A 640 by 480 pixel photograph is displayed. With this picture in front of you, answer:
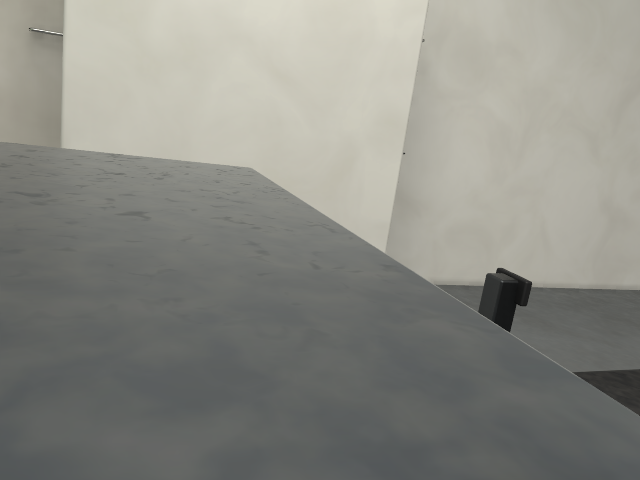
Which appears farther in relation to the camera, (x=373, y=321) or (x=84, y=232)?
(x=84, y=232)

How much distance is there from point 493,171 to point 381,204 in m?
1.25

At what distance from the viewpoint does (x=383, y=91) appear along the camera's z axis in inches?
77.64

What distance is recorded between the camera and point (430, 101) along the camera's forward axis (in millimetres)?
2787

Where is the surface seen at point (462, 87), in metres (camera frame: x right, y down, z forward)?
(0.787, -0.843, 2.827)

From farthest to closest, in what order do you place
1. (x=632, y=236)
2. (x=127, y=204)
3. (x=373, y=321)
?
1. (x=632, y=236)
2. (x=127, y=204)
3. (x=373, y=321)

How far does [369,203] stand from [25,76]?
147.4cm

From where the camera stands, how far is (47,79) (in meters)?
2.08

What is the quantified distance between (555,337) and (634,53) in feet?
6.28

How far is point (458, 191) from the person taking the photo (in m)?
2.99

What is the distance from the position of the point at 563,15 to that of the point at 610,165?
1.02m

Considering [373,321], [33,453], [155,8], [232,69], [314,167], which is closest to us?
[33,453]

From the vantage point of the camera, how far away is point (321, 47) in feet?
6.08

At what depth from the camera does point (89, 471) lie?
162 millimetres

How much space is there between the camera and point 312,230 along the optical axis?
0.56m

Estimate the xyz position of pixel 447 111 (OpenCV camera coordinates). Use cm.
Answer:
(70.7, -71.2, 283.5)

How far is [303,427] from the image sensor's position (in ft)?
0.66

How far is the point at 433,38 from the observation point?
269.9cm

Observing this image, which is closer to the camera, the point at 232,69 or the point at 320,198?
the point at 232,69

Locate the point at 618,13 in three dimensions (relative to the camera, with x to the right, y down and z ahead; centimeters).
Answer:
(176.9, -134.2, 303.2)

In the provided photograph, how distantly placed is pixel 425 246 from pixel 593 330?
97.9cm

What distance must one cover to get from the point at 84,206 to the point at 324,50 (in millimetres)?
1509

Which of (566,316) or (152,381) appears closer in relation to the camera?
(152,381)
